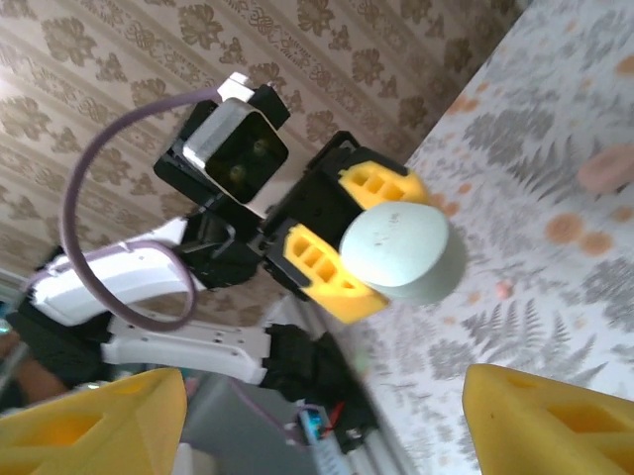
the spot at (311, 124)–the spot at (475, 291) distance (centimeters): 43.8
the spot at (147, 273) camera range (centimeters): 38.0
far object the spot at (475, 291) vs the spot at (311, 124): spot at (311, 124)
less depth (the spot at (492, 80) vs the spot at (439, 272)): spot at (439, 272)
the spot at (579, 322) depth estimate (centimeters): 38.5
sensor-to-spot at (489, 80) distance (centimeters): 68.1
